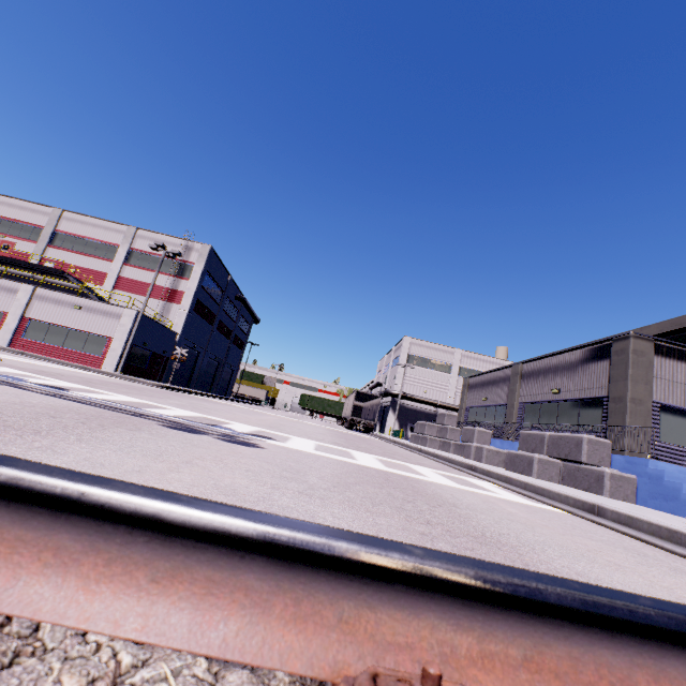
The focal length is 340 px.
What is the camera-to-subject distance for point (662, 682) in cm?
62

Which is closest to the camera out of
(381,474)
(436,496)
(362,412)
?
(436,496)

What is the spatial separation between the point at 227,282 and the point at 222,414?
36272 mm

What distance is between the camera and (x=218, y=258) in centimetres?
3931

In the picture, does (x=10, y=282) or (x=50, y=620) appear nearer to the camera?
(x=50, y=620)

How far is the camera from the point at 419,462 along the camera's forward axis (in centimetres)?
1020

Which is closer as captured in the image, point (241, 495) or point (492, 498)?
point (241, 495)

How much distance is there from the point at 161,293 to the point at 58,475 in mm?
39253

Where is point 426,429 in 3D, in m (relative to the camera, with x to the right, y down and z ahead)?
(6.34, 6.58, 26.17)

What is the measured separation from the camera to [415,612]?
62cm

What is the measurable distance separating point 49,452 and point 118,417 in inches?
103

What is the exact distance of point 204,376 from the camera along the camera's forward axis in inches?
1761

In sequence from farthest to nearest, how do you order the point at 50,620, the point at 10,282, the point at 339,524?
the point at 10,282, the point at 339,524, the point at 50,620

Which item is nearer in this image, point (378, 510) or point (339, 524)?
point (339, 524)

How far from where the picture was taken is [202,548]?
0.61m

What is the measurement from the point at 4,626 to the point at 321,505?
2.17m

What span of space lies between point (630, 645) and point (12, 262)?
44.4 m

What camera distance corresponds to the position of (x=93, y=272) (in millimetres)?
35094

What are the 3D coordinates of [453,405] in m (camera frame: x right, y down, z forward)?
(15.87, 8.97, 49.06)

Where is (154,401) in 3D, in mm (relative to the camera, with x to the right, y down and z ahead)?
(-5094, 1582, 9289)

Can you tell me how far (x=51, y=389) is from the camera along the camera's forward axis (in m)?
6.09

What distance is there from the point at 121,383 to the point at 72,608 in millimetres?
18554

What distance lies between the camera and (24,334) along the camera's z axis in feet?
84.2
